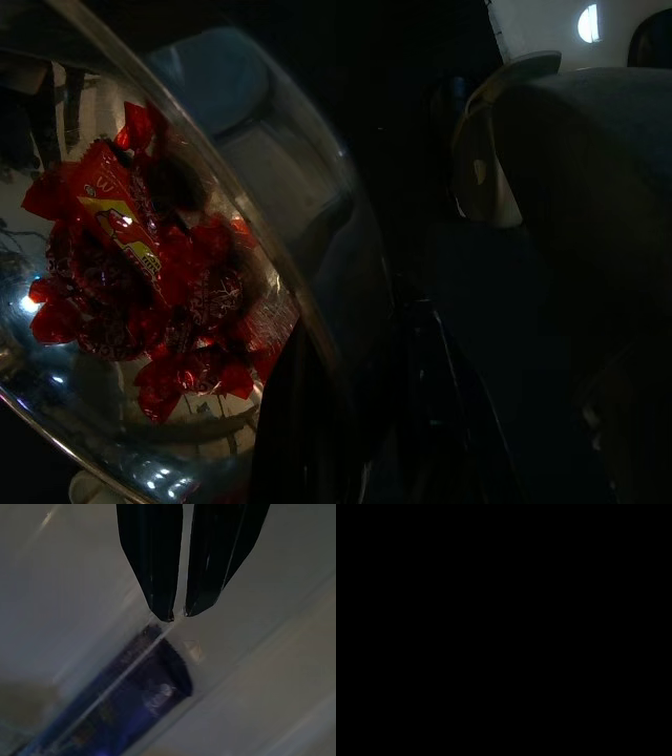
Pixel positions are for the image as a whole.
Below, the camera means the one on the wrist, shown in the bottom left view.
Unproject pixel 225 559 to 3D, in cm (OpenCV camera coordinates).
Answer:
(1.4, -1.7, 7.9)

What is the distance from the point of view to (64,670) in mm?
244

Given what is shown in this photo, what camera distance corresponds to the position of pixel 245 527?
2.89 inches

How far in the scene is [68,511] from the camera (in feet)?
0.670

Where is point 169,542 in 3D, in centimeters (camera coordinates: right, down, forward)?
(0.0, -2.0, 7.3)

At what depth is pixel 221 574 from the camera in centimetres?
8.2

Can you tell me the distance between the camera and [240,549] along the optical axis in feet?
0.254

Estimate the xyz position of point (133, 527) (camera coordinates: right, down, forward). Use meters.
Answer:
(-0.008, -0.023, 0.071)

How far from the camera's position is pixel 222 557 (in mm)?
78

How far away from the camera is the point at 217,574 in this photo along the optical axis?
82mm

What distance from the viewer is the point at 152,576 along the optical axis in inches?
3.14

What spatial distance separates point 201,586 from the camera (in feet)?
0.283
